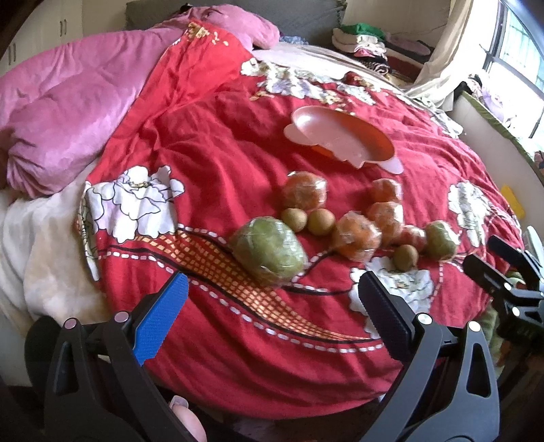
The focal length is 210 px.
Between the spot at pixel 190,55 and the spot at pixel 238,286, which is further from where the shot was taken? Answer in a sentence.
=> The spot at pixel 190,55 is more distant.
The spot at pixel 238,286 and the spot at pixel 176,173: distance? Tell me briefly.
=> 129 mm
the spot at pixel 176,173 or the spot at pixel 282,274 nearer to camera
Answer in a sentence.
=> The nearer one is the spot at pixel 282,274.
